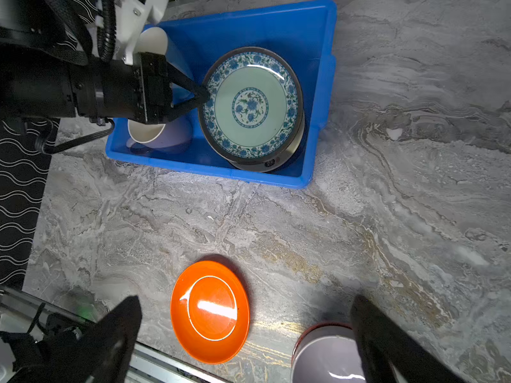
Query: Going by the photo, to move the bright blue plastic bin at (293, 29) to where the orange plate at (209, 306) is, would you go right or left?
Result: left
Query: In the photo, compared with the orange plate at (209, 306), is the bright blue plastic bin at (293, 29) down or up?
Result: up
